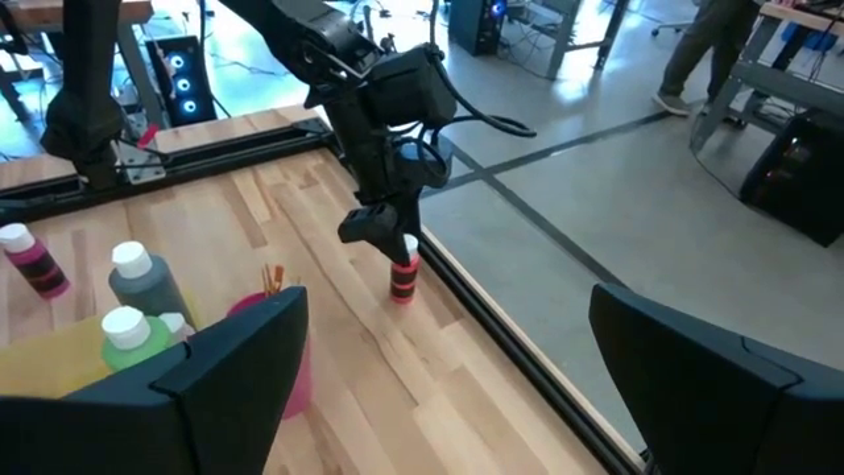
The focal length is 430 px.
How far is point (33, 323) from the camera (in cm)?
50.1
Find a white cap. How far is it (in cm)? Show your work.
Pixel: (124, 323)
Edge pixels: (114, 309), (139, 346)
Size in the image = sqrt((139 - 114)^2 + (346 - 309)^2) = 45 px
Actual size: about 3.5 cm
Depth = focal length * actual size / size in the image = 430 * 3.5 / 45 = 33.4 cm
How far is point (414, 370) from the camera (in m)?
0.502
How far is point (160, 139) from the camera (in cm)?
77.5
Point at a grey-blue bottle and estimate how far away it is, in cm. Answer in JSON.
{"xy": [141, 283], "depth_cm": 38.7}
